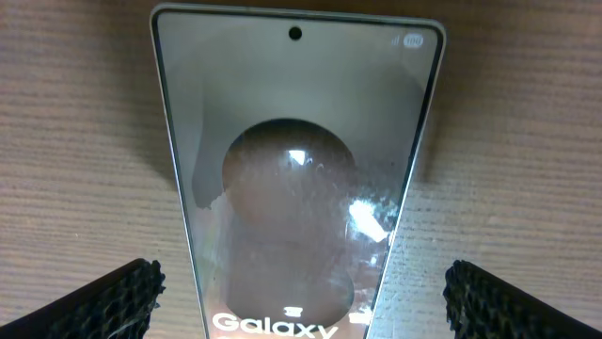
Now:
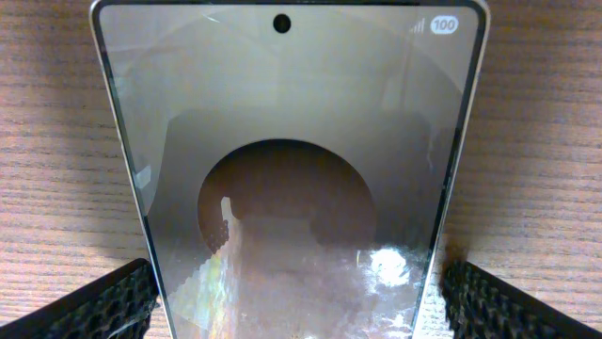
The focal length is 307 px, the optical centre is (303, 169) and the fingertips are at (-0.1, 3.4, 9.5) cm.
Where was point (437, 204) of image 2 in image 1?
[405, 171]
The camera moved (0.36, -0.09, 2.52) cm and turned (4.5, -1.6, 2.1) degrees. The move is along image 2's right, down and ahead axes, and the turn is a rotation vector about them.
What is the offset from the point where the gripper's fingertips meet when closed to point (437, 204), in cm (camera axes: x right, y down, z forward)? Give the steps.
Match in image 1: (405, 171)
Lens distortion: small
Corrected for the turn = (405, 171) rotated by (-4.5, 1.6, -2.1) degrees = (415, 191)
Disparity in x = 415 − 437 = -22 px
Pixels from centre = 415 − 303 = 112 px
Depth = (focal length × move right − pixels from centre × move ahead) / disparity = (307 × 0.36 − 112 × 2.52) / (-22) = (110.52 − 282.24) / (-22) = -171.72 / (-22) = 7.8 cm
Right of the camera = (x − centre x) × depth / focal length = (437 − 303) × 7.8 / 307 = 3.4 cm
Down from the camera = (y − centre y) × depth / focal length = (204 − 169) × 7.8 / 307 = 0.9 cm
From the fingertips = (right, down, depth) − fingertips = (3.4, 0.9, 7.8) − (-0.1, 3.4, 9.5) = (3.5, -2.5, -1.7) cm
Between the fingers? no
